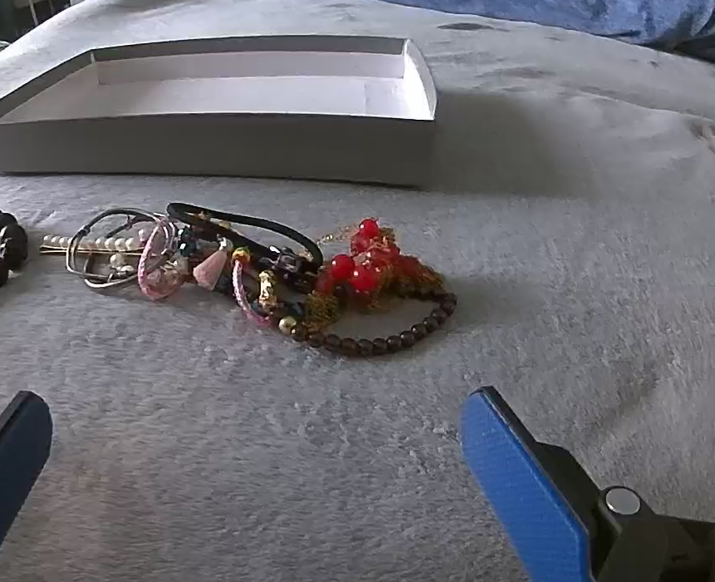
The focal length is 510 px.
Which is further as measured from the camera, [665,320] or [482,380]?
[665,320]

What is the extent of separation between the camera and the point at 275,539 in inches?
4.65

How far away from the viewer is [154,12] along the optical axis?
694 millimetres

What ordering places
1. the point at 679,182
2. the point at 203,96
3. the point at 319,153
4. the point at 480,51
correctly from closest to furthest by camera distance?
1. the point at 319,153
2. the point at 679,182
3. the point at 203,96
4. the point at 480,51

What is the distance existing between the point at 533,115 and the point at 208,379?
0.329 meters

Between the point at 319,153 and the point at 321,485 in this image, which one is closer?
the point at 321,485

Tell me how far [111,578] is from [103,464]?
3.6 cm

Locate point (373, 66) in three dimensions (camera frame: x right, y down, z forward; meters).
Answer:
(0.019, -0.184, 0.397)

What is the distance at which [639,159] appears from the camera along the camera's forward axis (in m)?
0.321

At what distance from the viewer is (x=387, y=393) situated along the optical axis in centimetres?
15.9

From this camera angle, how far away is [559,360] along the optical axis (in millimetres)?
174

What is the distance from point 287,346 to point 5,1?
7.534 ft

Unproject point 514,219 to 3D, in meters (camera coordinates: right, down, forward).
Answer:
(0.079, -0.034, 0.246)

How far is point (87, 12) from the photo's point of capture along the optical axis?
633 mm

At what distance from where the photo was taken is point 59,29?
22.83 inches

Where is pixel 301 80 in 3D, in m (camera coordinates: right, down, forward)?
(-0.041, -0.172, 0.394)

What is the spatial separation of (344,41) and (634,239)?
277mm

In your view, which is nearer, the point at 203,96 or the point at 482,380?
the point at 482,380

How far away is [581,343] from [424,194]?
0.384 feet

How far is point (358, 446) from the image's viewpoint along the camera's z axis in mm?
143

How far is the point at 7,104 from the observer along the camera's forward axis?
28.7 centimetres

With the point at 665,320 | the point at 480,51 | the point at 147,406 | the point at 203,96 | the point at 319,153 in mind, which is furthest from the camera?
the point at 480,51

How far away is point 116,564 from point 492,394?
0.326ft
